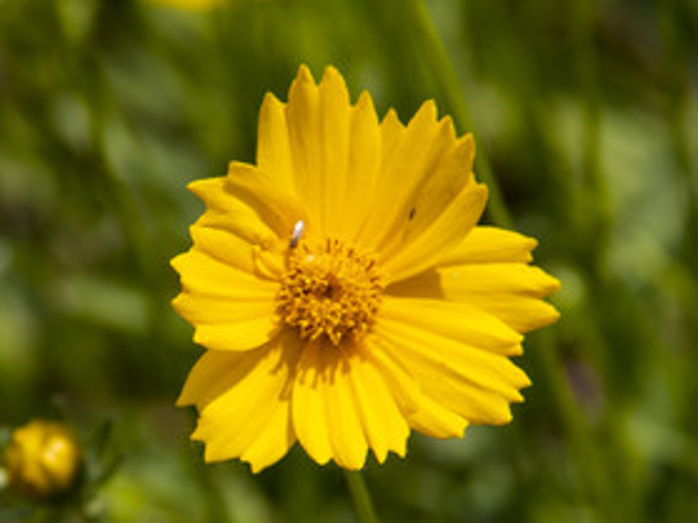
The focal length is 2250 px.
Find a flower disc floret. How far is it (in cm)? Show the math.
Pixel: (328, 291)
Opposite edges: (283, 279), (381, 304)
Apparent span = √((381 - 283)² + (304 - 279)²) = 101 px
True span ≈ 1.3 cm
Depth = focal length · true span / apparent span = 2250 · 1.3 / 101 = 29.0 cm
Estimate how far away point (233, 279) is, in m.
0.290
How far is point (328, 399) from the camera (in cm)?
28.7
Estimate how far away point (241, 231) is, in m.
0.289
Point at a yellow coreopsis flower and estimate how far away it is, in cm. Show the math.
Pixel: (354, 289)
Opposite edges: (318, 459), (389, 113)
Apparent span = √((389 - 318)² + (459 - 113)²) = 353 px
True span ≈ 4.5 cm
Depth = focal length · true span / apparent span = 2250 · 4.5 / 353 = 28.7 cm
